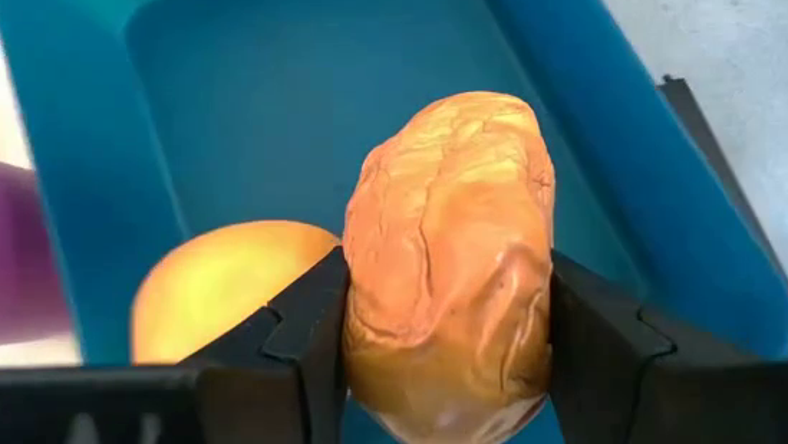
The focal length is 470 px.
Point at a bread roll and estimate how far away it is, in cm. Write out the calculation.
Position in the image: (448, 224)
Edge pixels: (350, 268), (550, 268)
Apparent size = 550 − 350 = 200 px
Physical size ≈ 3.7 cm
Distance from the camera = focal length × physical size ÷ apparent size = 470 × 3.7 ÷ 200 = 8.7 cm
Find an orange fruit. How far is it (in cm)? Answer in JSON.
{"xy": [224, 273], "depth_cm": 13.5}
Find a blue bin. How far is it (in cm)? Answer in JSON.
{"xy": [227, 53], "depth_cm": 22.5}
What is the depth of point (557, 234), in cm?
19.1
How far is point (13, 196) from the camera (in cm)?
16.8
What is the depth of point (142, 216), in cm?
19.0
